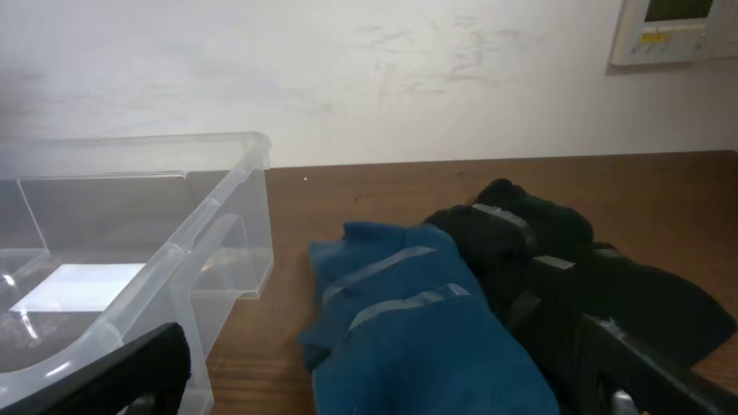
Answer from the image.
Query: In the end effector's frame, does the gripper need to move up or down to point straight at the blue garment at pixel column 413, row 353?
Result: down
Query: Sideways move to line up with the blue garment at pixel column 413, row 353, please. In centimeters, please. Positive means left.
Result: -2.5
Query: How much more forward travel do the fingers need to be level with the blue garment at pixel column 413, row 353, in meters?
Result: 0.077
